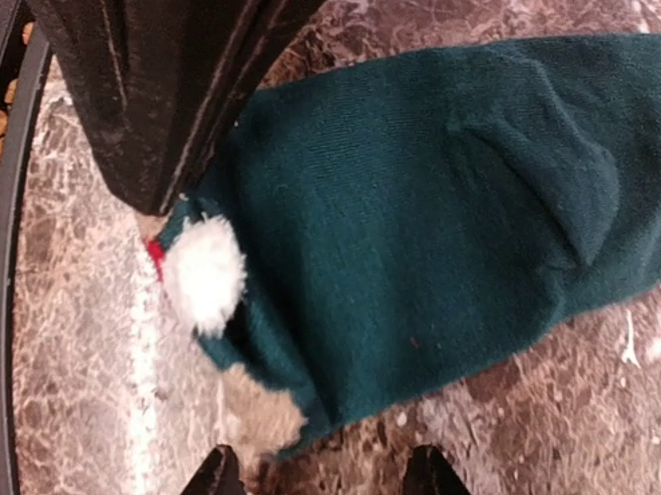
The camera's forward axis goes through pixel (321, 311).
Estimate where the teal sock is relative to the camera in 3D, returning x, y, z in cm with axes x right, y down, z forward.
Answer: (2.8, -2.6, 10.8)
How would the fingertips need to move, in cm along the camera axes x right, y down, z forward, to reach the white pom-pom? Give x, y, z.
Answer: (-2.0, -3.8, -0.6)
